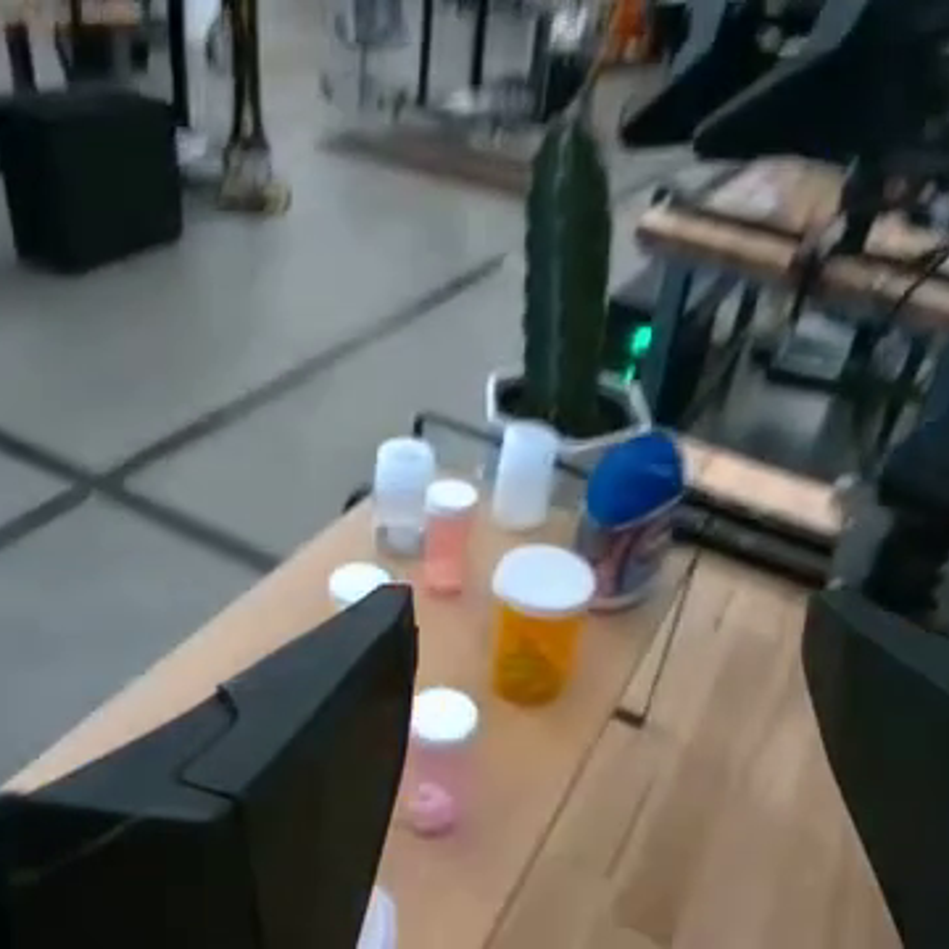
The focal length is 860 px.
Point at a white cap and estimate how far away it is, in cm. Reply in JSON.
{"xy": [541, 575], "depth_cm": 39.7}
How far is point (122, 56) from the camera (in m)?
3.512
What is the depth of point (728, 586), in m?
0.757
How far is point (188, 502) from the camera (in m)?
2.114
